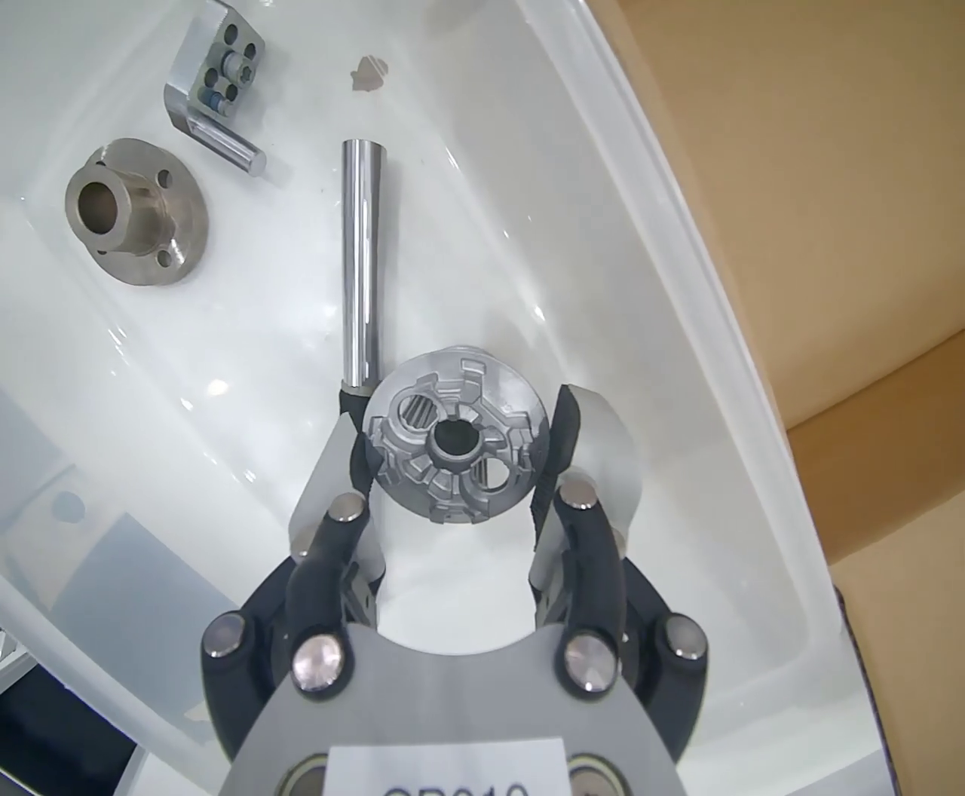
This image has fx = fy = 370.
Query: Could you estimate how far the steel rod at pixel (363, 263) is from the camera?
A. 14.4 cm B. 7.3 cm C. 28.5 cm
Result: A
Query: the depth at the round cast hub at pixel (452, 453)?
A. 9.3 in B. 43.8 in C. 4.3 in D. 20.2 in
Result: C
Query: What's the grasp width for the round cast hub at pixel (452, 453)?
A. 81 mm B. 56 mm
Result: B
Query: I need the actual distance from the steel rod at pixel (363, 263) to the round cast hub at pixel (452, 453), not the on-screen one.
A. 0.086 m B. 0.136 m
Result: A
